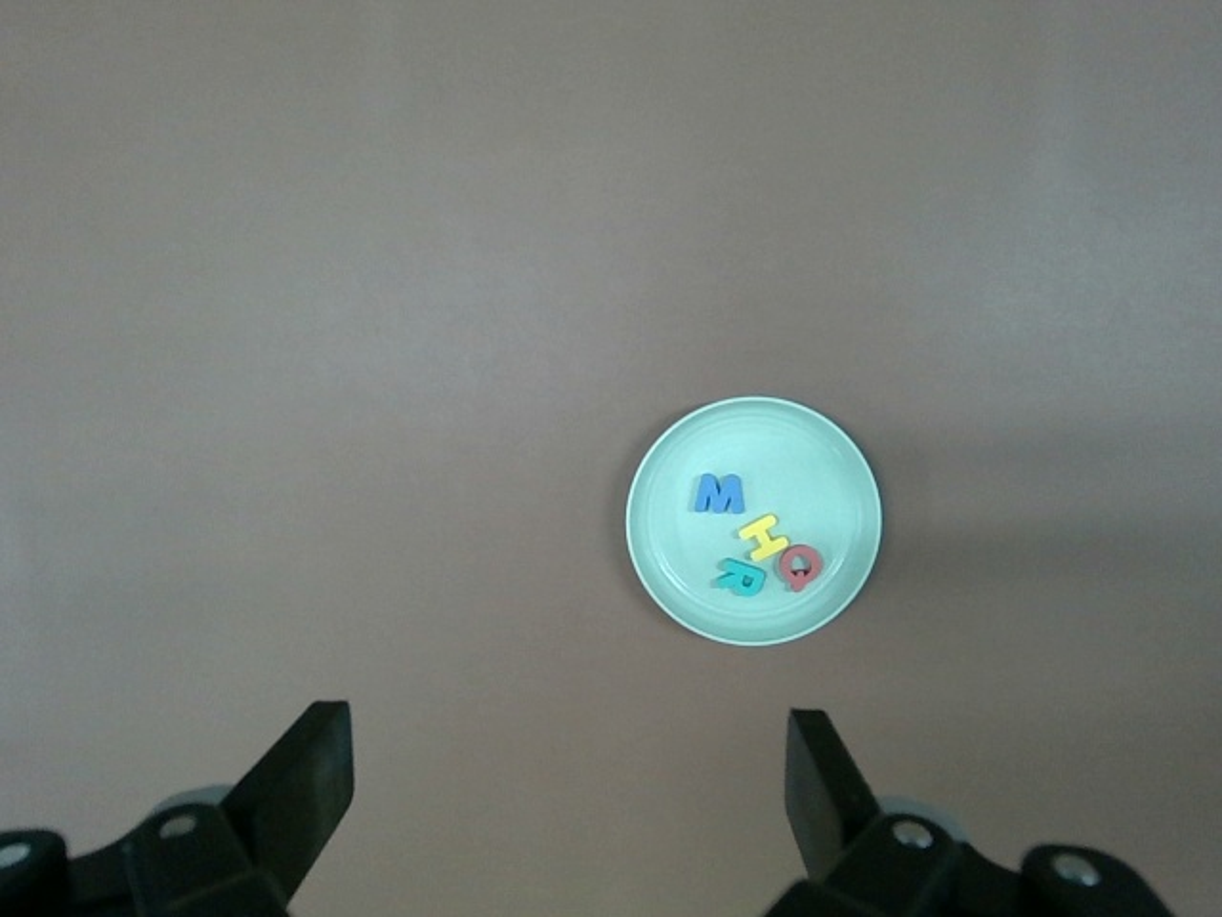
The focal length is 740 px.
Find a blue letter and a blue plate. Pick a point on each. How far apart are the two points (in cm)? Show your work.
Blue letter: at (715, 495), depth ≈ 60.0 cm
Blue plate: at (804, 476), depth ≈ 59.7 cm
Gap in the image plane ≈ 7.4 cm
Depth gap = 60.0 - 59.7 = 0.3 cm
Straight-line distance = √(gap in the image plane² + depth gap²) = √(7.4² + 0.3²) = 7.4 cm
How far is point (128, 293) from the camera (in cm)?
62.3
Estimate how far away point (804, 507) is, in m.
0.600
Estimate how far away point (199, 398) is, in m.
0.630
